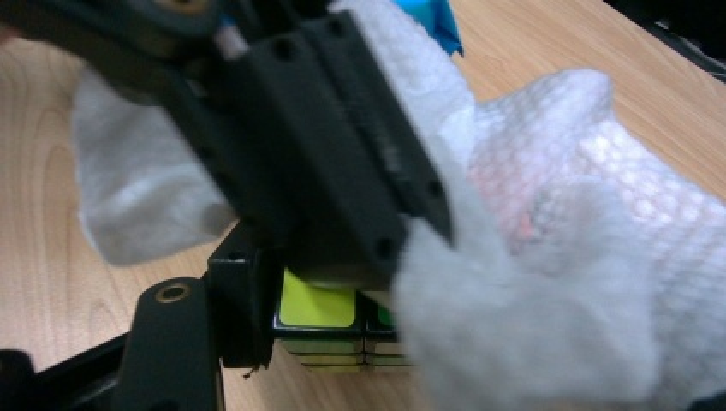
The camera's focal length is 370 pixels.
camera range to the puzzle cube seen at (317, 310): 7.2 cm.
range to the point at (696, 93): 30.4 cm.
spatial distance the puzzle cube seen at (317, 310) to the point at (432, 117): 4.8 cm.
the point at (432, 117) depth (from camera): 8.2 cm.
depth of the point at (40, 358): 13.2 cm.
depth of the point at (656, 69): 31.6 cm.
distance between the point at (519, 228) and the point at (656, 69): 35.4 cm.
